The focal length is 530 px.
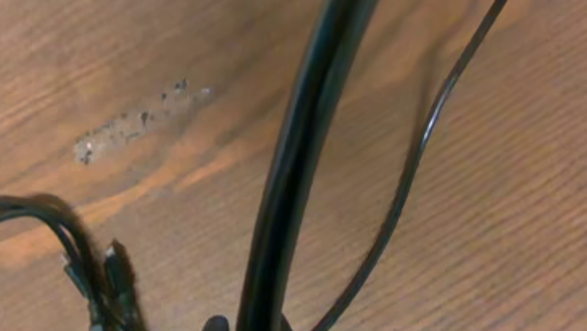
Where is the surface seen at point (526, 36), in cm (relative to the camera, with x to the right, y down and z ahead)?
(12.0, -6.7, 28.7)

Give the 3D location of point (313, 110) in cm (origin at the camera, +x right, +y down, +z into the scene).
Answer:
(0.2, -0.7, 6.4)

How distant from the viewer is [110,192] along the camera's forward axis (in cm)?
27.0

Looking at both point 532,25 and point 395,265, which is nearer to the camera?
point 395,265

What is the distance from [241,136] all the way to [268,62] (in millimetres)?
44

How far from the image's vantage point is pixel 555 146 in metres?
0.274

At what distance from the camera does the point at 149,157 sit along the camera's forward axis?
274mm

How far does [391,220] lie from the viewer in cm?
26.5

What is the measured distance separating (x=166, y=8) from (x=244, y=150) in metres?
0.094

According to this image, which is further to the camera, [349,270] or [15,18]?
[15,18]

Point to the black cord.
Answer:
(426, 131)

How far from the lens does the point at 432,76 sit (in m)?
0.282

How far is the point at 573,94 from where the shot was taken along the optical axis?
280 millimetres

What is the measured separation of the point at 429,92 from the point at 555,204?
0.265 feet

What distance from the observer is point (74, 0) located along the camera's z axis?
0.960ft

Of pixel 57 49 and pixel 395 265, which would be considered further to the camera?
pixel 57 49

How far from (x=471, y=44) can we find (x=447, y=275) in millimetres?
119

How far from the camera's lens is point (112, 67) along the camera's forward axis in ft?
0.932
